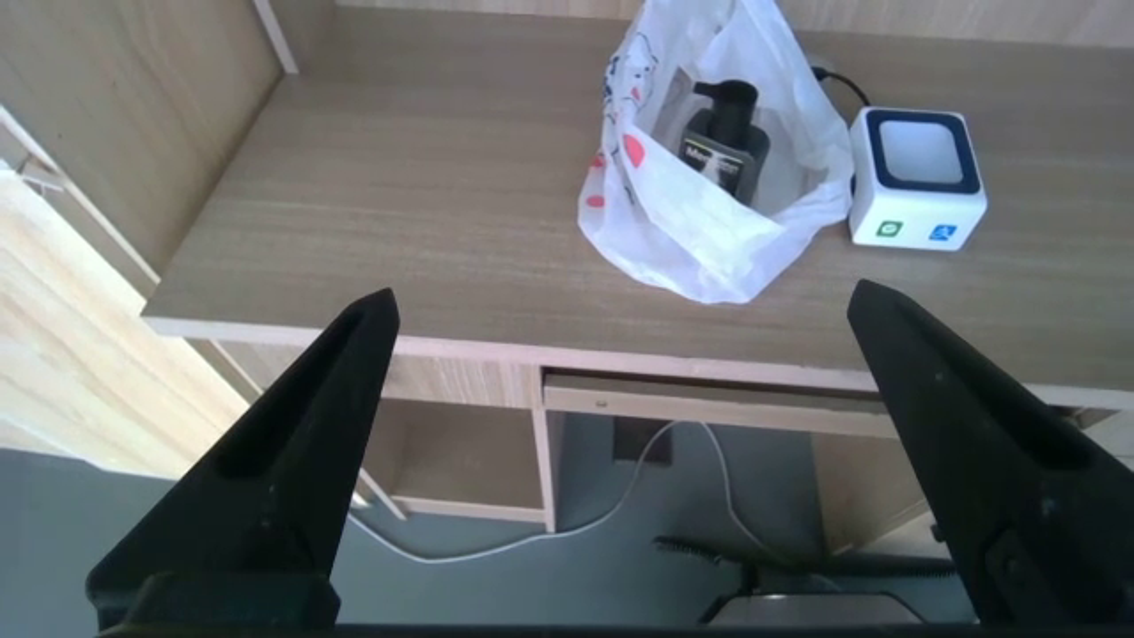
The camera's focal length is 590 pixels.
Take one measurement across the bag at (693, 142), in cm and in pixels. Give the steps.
Physical span ~ 20.4 cm
Edges: (602, 123), (850, 175)
Apparent span = sqrt((850 - 602)**2 + (175 - 123)**2) = 253 px
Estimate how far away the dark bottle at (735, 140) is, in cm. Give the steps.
Physical span ~ 6.2 cm
Edges: (686, 129), (768, 148)
Apparent span = sqrt((768 - 686)**2 + (148 - 129)**2) = 84 px
Depth = focal length * physical span / apparent span = 590 * 6.2 / 84 = 43.5 cm
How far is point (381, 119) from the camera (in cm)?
58.1
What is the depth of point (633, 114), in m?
0.427
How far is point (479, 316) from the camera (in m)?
0.450
